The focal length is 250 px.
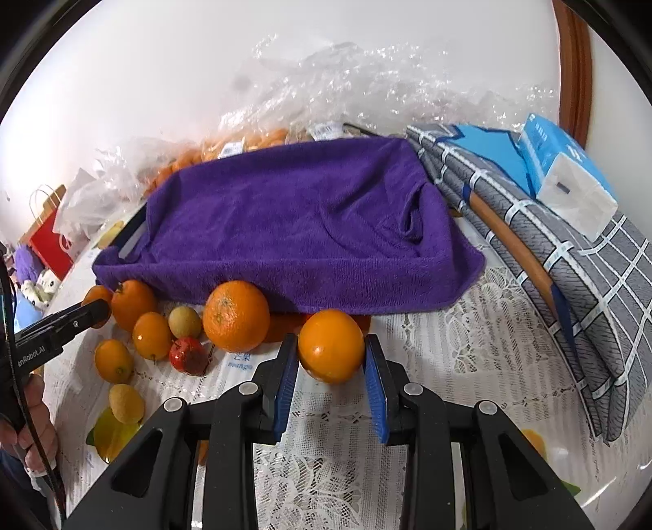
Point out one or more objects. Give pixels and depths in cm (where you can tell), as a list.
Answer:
- pale round fruit (185, 321): 14.1 cm
- small red fruit (188, 355): 12.7 cm
- folded grey checked cloth (570, 261)
- blue box (566, 171)

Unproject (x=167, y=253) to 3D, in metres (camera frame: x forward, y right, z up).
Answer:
(0.215, -0.165, 0.024)

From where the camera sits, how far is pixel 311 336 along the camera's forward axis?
4.22 inches

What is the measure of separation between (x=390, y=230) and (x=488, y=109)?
0.347 m

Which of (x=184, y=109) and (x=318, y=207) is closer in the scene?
(x=318, y=207)

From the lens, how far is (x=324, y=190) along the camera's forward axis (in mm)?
236

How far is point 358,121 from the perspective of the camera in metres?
0.302

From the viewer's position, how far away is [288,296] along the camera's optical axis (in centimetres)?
14.4

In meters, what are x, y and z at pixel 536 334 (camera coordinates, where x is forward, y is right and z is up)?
(0.115, 0.130, -0.036)

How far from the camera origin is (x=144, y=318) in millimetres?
136

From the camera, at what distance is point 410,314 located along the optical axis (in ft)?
0.472

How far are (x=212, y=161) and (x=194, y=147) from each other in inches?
6.97

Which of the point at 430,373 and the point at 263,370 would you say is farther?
the point at 430,373

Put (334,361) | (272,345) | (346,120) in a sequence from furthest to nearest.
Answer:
(346,120)
(272,345)
(334,361)

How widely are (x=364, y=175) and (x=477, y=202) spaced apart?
0.375 feet

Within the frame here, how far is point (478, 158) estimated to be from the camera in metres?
0.179

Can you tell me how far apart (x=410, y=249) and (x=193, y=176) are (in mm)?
311

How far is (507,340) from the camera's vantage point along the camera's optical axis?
11.9 centimetres
